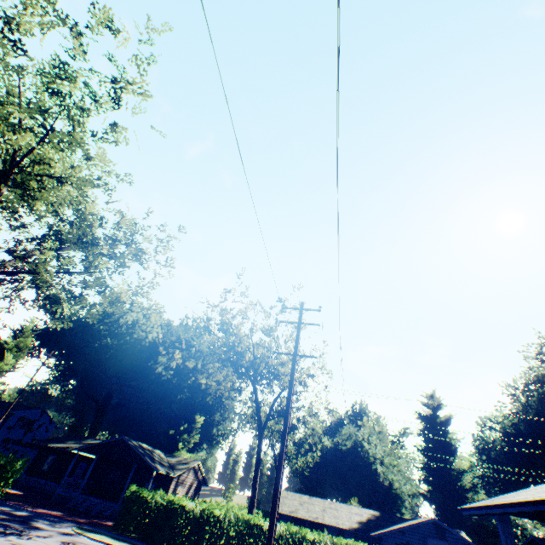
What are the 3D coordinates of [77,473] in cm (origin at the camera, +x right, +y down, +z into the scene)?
(-3033, 3139, 4247)

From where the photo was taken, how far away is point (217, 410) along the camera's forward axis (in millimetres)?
65125

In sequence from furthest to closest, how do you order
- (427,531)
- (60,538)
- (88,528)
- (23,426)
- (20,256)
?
(23,426) → (427,531) → (88,528) → (60,538) → (20,256)

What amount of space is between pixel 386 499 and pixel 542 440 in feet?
99.2

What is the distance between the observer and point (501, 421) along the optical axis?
135 feet

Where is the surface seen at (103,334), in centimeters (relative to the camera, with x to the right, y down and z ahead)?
(-3400, 1242, 5481)

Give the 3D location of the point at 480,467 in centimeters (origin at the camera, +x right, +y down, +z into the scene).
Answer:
(3725, 3496, 4875)

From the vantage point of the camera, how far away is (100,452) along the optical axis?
30.9 m

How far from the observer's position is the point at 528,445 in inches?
1384

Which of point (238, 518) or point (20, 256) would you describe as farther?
point (238, 518)

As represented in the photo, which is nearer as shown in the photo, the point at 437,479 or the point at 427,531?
the point at 427,531

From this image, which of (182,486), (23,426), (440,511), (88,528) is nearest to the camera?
(88,528)

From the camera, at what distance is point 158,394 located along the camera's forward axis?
175 feet

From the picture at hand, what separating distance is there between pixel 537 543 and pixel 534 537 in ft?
3.85

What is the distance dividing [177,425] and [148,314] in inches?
1262

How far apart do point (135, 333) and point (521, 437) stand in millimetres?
67584

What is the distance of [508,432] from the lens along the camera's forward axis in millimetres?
37938

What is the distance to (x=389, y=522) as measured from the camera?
31.3 metres

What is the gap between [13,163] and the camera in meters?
14.5

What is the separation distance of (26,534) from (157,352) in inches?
1593

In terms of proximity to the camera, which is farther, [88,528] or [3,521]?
[88,528]

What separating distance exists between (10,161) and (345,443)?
69735mm

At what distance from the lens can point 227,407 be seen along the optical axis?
65062 mm
